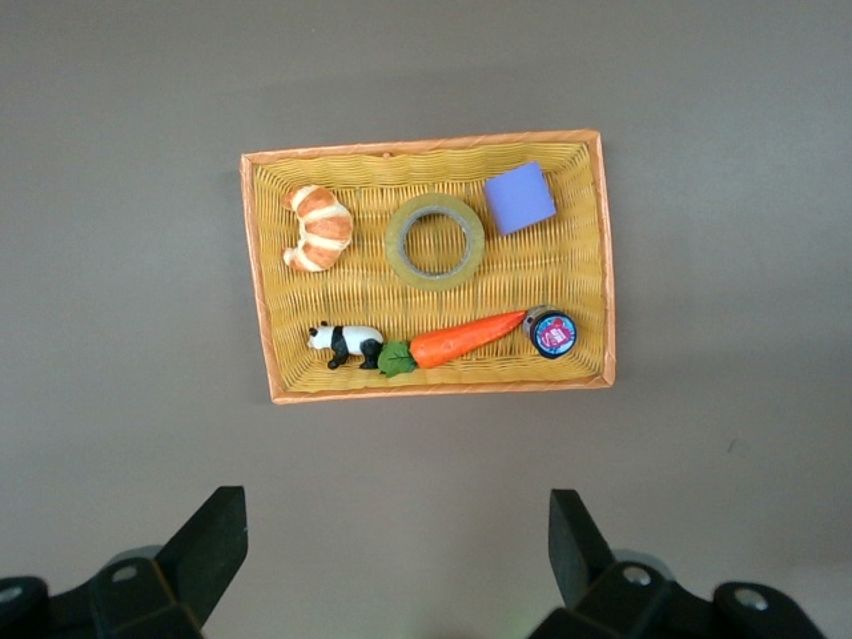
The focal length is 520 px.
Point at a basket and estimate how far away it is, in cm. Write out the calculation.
Pixel: (554, 262)
Edges: (252, 281), (610, 256)
Size in pixels = √((610 − 252)² + (281 − 256)²) = 359 px
Actual size ≈ 39.5 cm
Distance = focal length × actual size / size in pixels = 520 × 39.5 / 359 = 57.2 cm
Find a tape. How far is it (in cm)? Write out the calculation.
Pixel: (418, 207)
Edges: (386, 242), (483, 242)
Size in pixels = 483 − 386 = 97 px
Actual size ≈ 11.2 cm
Distance = focal length × actual size / size in pixels = 520 × 11.2 / 97 = 60.0 cm
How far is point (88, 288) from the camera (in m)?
0.649
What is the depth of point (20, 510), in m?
0.686
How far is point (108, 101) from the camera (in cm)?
62.2
